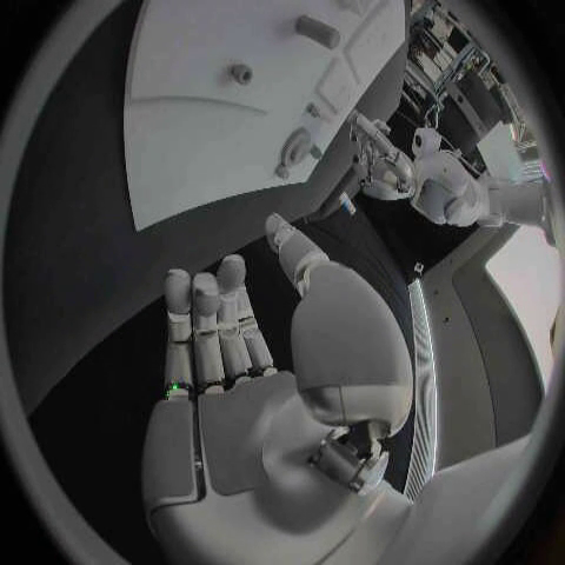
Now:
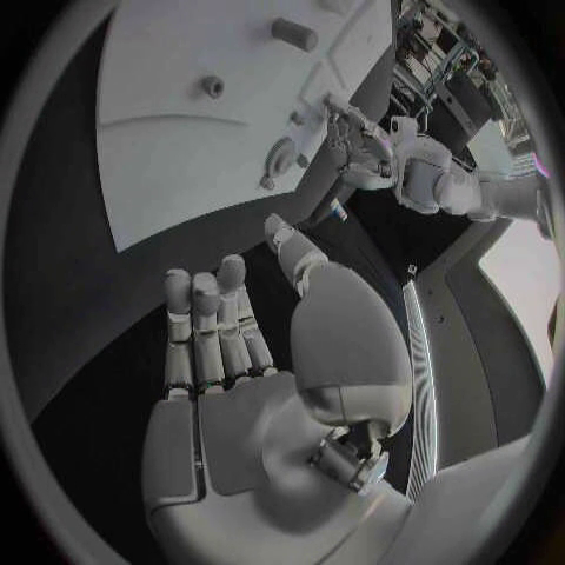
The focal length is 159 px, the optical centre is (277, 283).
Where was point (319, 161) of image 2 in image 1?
[331, 153]
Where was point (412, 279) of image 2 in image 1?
[418, 277]
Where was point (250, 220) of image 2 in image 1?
[262, 208]
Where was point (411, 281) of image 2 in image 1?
[417, 280]
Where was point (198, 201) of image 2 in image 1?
[216, 185]
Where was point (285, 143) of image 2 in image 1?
[301, 133]
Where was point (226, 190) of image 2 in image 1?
[243, 176]
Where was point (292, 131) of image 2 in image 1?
[308, 122]
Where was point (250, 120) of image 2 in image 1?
[270, 109]
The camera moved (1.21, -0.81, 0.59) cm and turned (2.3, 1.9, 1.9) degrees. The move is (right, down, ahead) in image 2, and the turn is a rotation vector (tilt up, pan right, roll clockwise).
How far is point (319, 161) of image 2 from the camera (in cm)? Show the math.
Match in image 1: (331, 153)
Lens distortion: too large to triangulate
Estimated depth ≈ 39.0 cm
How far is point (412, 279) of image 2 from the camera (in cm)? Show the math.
Match in image 1: (418, 277)
Lens distortion: too large to triangulate
Estimated depth ≈ 238.4 cm
